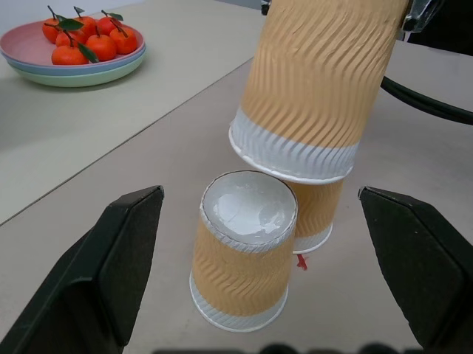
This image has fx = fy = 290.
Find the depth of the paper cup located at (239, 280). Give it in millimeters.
about 157mm
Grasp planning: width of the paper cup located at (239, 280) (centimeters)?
about 5.4cm
